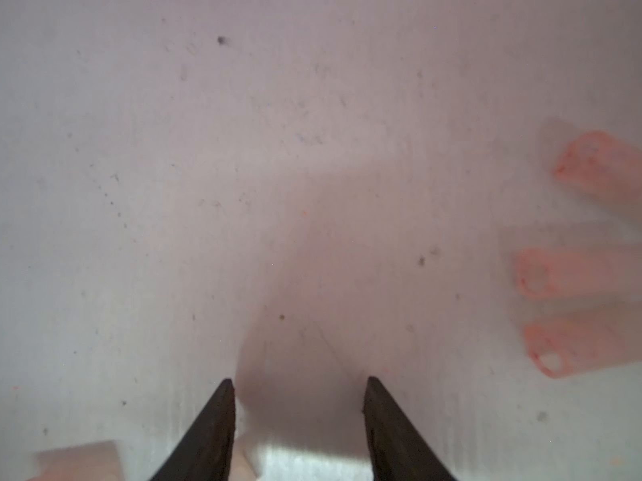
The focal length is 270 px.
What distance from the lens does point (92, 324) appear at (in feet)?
0.316

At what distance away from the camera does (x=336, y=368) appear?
0.328 feet

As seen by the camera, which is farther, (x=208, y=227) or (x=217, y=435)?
(x=208, y=227)

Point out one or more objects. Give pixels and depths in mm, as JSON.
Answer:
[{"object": "pale pen cap", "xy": [244, 463], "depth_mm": 100}]

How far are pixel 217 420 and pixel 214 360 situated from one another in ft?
0.099

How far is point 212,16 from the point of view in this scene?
0.323 feet

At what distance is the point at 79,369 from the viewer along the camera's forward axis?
96 millimetres

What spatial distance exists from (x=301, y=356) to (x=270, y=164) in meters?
0.068

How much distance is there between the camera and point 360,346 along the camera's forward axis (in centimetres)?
10.0

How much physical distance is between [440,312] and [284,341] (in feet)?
0.187

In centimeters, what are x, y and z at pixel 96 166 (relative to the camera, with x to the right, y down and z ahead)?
(-8.8, -2.7, 9.7)

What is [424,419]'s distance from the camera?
10.0cm

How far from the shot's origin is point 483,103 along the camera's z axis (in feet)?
0.327

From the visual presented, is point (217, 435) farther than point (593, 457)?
No

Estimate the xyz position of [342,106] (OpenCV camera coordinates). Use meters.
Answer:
(0.007, -0.046, 0.099)

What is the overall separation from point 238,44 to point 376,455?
14.0cm

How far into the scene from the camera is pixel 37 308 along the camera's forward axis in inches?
3.77
